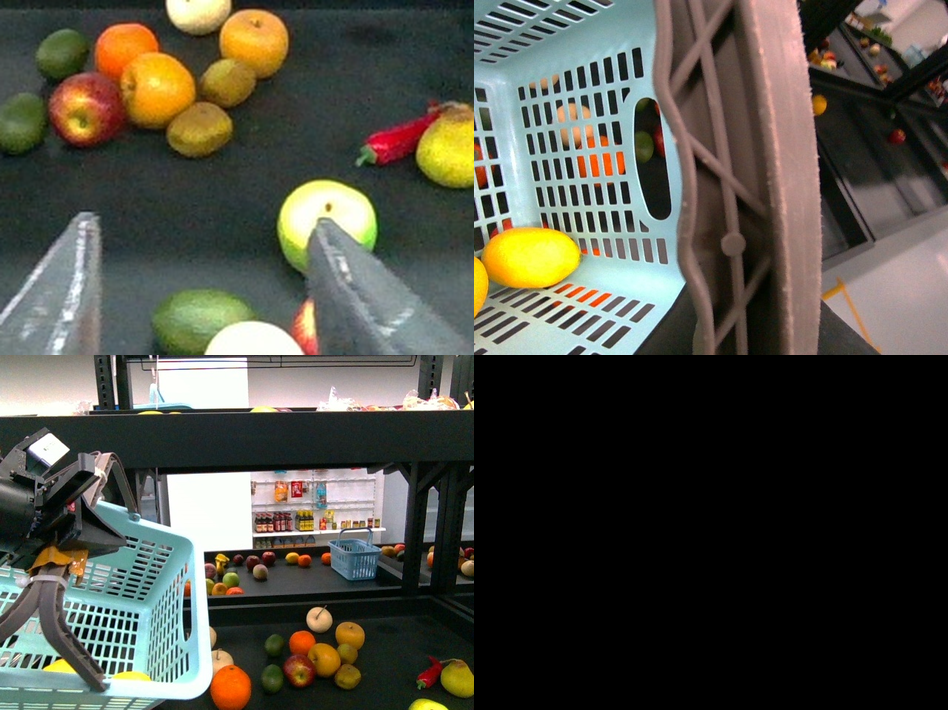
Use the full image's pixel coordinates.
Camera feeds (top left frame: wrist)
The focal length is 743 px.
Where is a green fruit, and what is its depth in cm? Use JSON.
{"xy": [203, 322], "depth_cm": 55.8}
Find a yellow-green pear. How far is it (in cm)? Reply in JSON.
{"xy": [454, 148], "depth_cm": 73.8}
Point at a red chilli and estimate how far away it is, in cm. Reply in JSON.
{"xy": [396, 136], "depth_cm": 79.3}
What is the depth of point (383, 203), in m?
0.734
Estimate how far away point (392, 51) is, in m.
1.001
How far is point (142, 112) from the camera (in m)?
0.819
